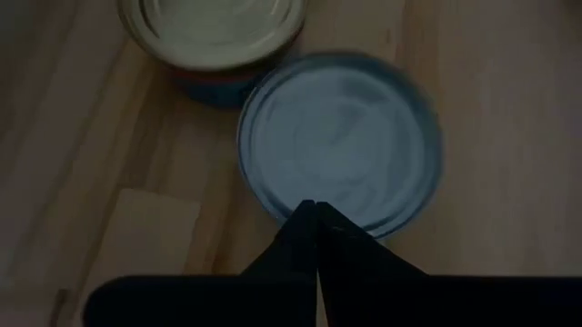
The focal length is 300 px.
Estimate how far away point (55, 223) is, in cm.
14.8
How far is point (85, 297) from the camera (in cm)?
13.9
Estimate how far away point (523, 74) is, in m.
0.175
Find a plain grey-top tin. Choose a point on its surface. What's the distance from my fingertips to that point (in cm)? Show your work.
Where the fingertips would meet: pixel (320, 217), depth ≈ 11.0 cm
Plain grey-top tin: pixel (340, 148), depth ≈ 12.6 cm
Ahead = object depth - fingertip depth = 12.6 - 11.0 = 1.6 cm
Right of the fingertips ≈ 1.0 cm
Down from the fingertips ≈ -2.7 cm
Total distance = √(ahead² + right² + down²) = √(1.6² + 1.0² + (-2.7)²) = 3.3 cm
